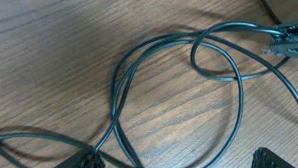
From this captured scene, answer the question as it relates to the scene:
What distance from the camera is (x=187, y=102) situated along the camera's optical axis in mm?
250

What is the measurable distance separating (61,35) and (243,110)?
0.710 ft

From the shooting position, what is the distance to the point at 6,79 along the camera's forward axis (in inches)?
9.93

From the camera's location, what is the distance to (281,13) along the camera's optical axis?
27.6 centimetres

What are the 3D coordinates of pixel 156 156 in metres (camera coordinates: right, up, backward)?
(0.009, -0.073, -0.238)

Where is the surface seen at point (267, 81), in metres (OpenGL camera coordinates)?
(0.138, 0.002, -0.257)

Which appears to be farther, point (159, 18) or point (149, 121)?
point (159, 18)

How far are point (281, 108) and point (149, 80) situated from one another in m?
0.156

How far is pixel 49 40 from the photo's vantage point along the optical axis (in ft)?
0.859

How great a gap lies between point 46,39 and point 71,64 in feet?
0.130

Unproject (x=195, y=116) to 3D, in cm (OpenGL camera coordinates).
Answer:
(5.1, -3.5, -24.8)

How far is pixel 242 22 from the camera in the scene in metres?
0.246

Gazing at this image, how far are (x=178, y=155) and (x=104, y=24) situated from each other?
164mm

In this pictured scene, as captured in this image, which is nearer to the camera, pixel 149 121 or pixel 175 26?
pixel 149 121

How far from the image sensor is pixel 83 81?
0.253 metres

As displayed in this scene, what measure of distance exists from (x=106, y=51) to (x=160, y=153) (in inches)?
4.86

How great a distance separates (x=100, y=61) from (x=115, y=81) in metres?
0.028

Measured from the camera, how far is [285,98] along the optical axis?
0.253 metres

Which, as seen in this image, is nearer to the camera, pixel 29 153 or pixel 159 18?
pixel 29 153

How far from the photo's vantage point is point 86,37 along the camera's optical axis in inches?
10.38
